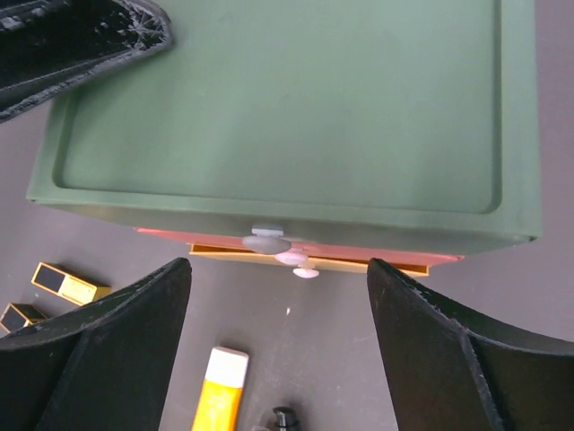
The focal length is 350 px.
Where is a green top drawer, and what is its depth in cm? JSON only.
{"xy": [381, 116], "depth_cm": 12.5}
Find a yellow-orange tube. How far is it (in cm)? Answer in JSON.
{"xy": [216, 415], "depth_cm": 30.5}
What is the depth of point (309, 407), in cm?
30.9
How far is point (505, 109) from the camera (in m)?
0.12
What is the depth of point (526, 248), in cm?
30.4
